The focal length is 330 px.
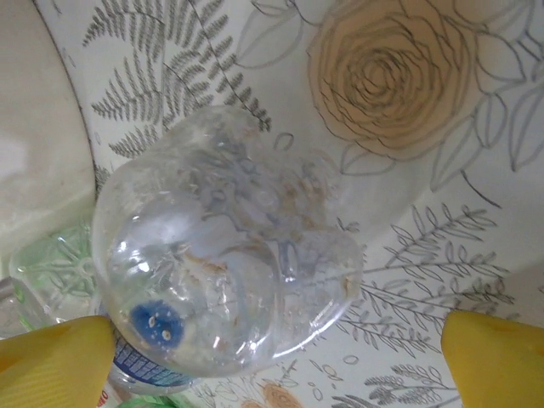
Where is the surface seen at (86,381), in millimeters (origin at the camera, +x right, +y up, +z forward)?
(-47, -44, 81)

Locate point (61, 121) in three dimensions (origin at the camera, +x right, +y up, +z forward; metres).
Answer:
(-0.104, 0.040, 0.161)

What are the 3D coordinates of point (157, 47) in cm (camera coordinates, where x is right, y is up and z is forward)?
(-4.1, 5.5, 11.6)

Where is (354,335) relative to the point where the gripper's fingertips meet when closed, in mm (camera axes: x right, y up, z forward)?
(29, -14, 30)

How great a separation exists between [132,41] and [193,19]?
1.37 inches

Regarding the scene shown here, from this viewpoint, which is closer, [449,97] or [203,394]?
[449,97]

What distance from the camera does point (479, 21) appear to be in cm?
6.4

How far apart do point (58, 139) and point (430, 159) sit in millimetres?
168

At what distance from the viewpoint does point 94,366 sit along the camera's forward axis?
3.34 inches

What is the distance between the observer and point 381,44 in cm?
7.5

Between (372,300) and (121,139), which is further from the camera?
(121,139)

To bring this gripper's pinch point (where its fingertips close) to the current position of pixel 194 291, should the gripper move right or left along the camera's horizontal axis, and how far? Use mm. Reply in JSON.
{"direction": "left", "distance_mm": 21}

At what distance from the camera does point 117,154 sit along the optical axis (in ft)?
0.543

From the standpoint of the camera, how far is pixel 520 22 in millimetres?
60

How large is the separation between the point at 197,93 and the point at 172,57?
1.5cm

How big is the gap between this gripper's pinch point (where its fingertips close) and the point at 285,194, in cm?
3.9

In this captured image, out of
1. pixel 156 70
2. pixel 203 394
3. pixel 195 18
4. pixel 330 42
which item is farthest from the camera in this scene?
pixel 203 394

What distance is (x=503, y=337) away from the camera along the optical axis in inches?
2.86

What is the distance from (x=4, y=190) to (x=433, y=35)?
176mm

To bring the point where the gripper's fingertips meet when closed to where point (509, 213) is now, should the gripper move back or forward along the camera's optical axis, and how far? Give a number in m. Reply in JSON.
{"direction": "back", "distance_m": 0.018}

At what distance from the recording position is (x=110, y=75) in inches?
5.51

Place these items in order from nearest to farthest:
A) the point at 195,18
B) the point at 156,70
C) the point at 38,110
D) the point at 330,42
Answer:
the point at 330,42
the point at 195,18
the point at 156,70
the point at 38,110

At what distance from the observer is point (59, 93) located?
15.7 centimetres

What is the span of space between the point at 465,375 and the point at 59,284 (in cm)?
17.1

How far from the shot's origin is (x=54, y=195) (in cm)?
17.3

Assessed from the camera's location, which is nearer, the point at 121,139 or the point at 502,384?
the point at 502,384

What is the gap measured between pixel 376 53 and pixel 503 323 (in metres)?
0.072
